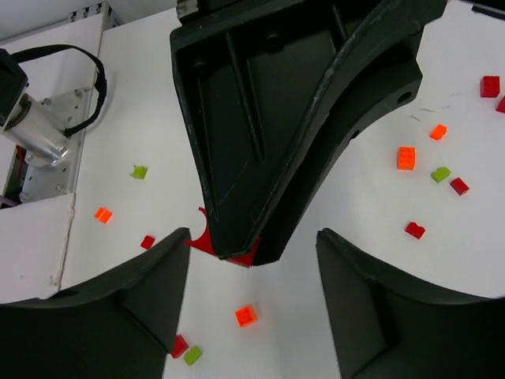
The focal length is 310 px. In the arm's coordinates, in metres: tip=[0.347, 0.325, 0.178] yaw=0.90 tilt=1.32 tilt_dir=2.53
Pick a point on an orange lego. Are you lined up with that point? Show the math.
Orange lego: pixel (405, 153)
Spot straight below the gripper: (252, 238)
Offset right in the image ≈ 0.129 m
Offset up in the image ≈ 0.142 m
Image right, in the arm's axes = (cos(yaw), sin(yaw)) = (cos(0.90), sin(0.90)) = (0.622, 0.783)
Image up, in the arm's axes = (-sin(yaw), cos(yaw)) = (-0.783, 0.622)
Move = offset right * image right + offset up * image up = 0.129 * (0.622, 0.783) + 0.142 * (-0.783, 0.622) = (-0.031, 0.189) m
Target = tip + move = (0.347, 0.325) + (-0.031, 0.189) = (0.316, 0.514) m
Distance to move = sqrt((-0.031)^2 + 0.189^2) = 0.192 m
Lined up (within 0.02 m)? 0.192 >= 0.02, so no
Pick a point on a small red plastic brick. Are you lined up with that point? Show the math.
Small red plastic brick: pixel (490, 83)
Spot straight below the gripper: (252, 238)
Offset right in the image ≈ 0.236 m
Offset up in the image ≈ 0.219 m
Image right, in the arm's axes = (cos(yaw), sin(yaw)) = (cos(0.90), sin(0.90)) = (0.622, 0.783)
Image up, in the arm's axes = (-sin(yaw), cos(yaw)) = (-0.783, 0.622)
Move = offset right * image right + offset up * image up = 0.236 * (0.622, 0.783) + 0.219 * (-0.783, 0.622) = (-0.025, 0.321) m
Target = tip + move = (0.347, 0.325) + (-0.025, 0.321) = (0.322, 0.646) m
Distance to move = sqrt((-0.025)^2 + 0.321^2) = 0.322 m
Lined up (within 0.02 m)? 0.322 >= 0.02, so no
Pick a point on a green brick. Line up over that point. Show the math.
Green brick: pixel (443, 173)
Spot straight below the gripper: (252, 238)
Offset right in the image ≈ 0.161 m
Offset up in the image ≈ 0.115 m
Image right, in the arm's axes = (cos(yaw), sin(yaw)) = (cos(0.90), sin(0.90)) = (0.622, 0.783)
Image up, in the arm's axes = (-sin(yaw), cos(yaw)) = (-0.783, 0.622)
Move = offset right * image right + offset up * image up = 0.161 * (0.622, 0.783) + 0.115 * (-0.783, 0.622) = (0.010, 0.198) m
Target = tip + move = (0.347, 0.325) + (0.010, 0.198) = (0.357, 0.523) m
Distance to move = sqrt(0.010^2 + 0.198^2) = 0.198 m
Lined up to begin with (within 0.02 m)? 0.198 >= 0.02, so no
